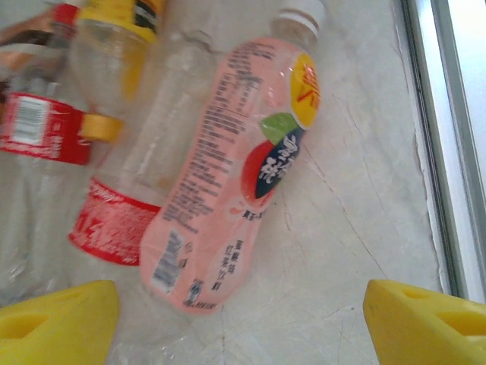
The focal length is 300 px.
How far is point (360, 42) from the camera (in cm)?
21.3
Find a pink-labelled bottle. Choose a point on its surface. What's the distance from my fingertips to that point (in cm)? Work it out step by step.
Where the fingertips would meet: pixel (241, 296), depth ≈ 9.3 cm
Pink-labelled bottle: pixel (257, 115), depth ≈ 16.5 cm
Ahead = object depth − fingertip depth = 16.5 − 9.3 = 7.2 cm
Right of the fingertips ≈ 0.9 cm
Down from the fingertips ≈ -7.2 cm
Straight-line distance = √(ahead² + right² + down²) = √(7.2² + 0.9² + (-7.2)²) = 10.2 cm
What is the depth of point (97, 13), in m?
0.210
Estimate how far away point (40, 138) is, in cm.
22.1
